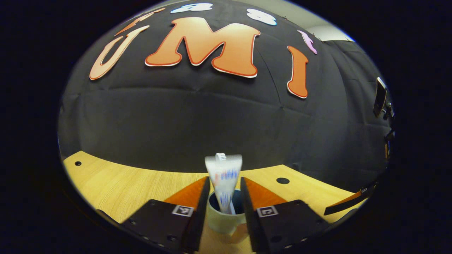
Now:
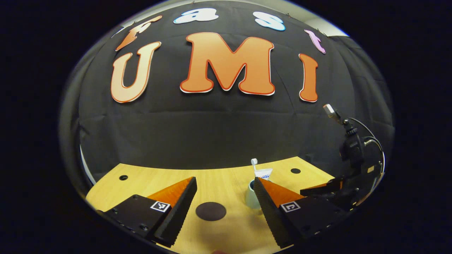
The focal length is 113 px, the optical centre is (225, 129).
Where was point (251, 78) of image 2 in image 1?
[229, 56]
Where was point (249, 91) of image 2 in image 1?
[224, 68]
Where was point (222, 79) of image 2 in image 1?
[193, 53]
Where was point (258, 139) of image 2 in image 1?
[232, 136]
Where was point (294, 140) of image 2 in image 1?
[280, 143]
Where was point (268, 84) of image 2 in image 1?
[249, 65]
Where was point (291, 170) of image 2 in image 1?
[276, 179]
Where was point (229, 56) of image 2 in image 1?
[207, 35]
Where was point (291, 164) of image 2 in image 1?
[277, 173]
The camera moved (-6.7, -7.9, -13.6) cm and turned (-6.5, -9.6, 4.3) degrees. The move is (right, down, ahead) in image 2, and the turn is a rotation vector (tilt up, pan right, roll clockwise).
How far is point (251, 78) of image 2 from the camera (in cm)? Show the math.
In image 1: (229, 56)
Lens distortion: too large to triangulate
Estimated depth ≈ 40.2 cm
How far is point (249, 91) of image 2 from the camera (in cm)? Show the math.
In image 1: (224, 68)
Lens distortion: too large to triangulate
Estimated depth ≈ 42.2 cm
